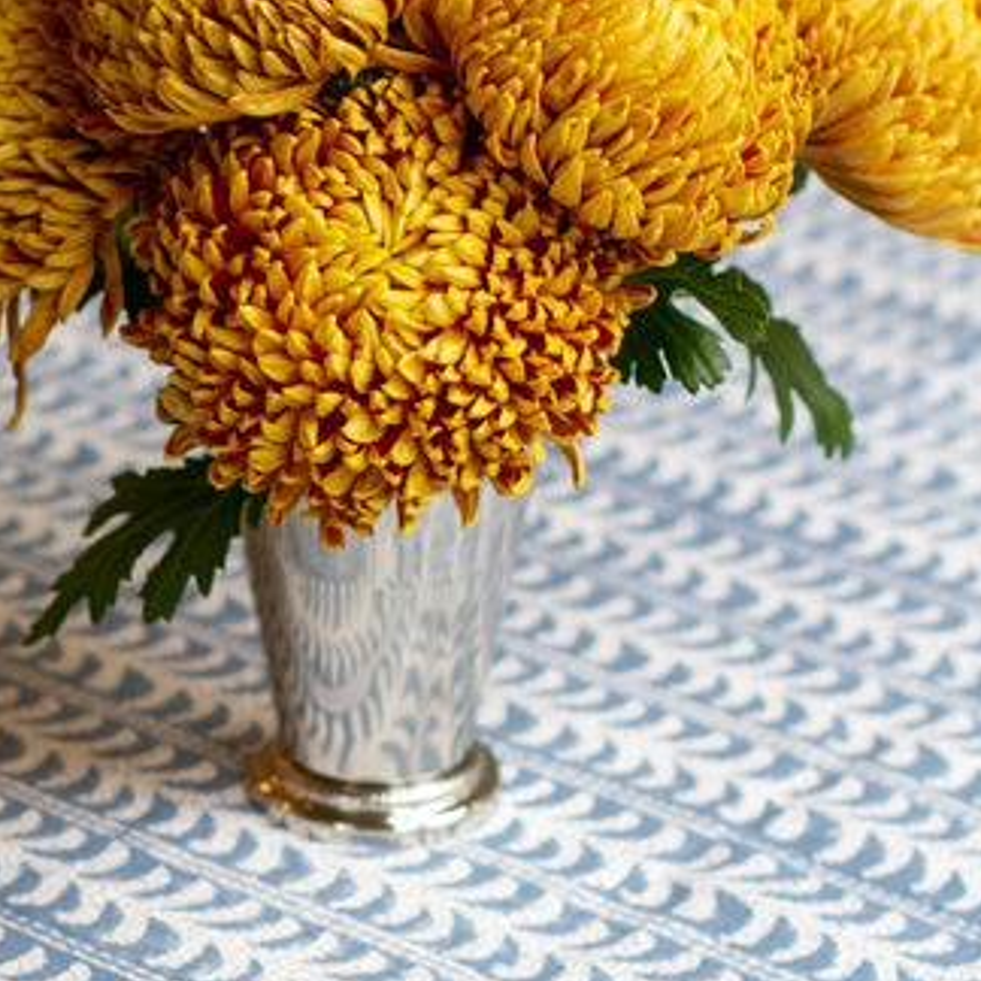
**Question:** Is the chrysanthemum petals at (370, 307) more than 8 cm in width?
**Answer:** yes

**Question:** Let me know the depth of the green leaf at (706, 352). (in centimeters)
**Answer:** 79.2

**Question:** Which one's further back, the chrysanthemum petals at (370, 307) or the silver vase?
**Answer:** silver vase

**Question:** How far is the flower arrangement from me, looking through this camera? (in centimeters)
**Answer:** 77.4

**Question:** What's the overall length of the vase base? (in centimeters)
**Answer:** 6.3

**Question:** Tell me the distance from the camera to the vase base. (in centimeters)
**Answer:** 89.3

